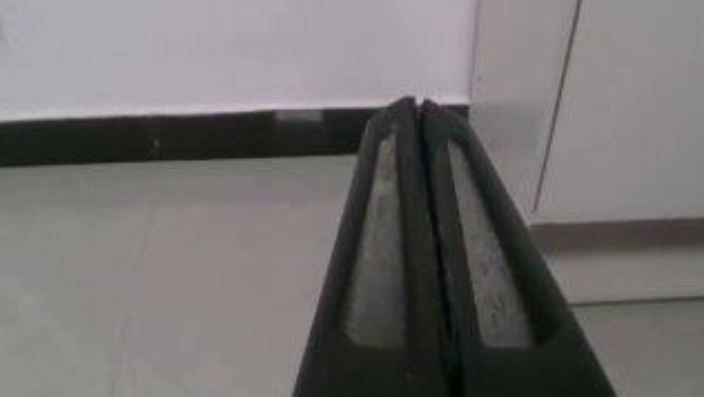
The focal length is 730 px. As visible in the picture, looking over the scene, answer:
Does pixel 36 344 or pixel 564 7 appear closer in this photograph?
pixel 564 7

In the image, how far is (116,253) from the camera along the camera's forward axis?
0.719 m

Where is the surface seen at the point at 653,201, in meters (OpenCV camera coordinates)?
(0.245, 0.003, 0.587)

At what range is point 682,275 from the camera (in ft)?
2.275

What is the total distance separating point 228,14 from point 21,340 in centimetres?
35.5

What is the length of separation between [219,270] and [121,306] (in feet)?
0.312

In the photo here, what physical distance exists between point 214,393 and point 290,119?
29.3 cm

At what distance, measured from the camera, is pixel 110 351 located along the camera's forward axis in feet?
2.129

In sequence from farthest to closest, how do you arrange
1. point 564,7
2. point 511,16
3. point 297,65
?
1. point 297,65
2. point 511,16
3. point 564,7

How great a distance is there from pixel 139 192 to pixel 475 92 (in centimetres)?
36.7

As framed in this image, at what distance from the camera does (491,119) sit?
0.673 metres

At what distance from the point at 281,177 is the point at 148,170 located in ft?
0.475

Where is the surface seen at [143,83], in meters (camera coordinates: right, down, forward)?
(-0.215, -0.118, 0.738)

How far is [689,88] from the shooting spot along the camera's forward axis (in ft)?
1.665

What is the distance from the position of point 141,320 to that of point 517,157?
1.209 feet

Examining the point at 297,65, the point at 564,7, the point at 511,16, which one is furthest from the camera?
the point at 297,65

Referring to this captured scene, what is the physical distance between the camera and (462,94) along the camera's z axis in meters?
0.775

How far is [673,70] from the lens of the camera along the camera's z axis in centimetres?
49.5

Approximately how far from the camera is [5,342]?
2.148 ft

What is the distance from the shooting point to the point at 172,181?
2.564 feet

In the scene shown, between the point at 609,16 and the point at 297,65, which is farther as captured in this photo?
the point at 297,65

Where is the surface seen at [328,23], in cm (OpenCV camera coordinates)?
(-2.4, -17.3, 70.7)
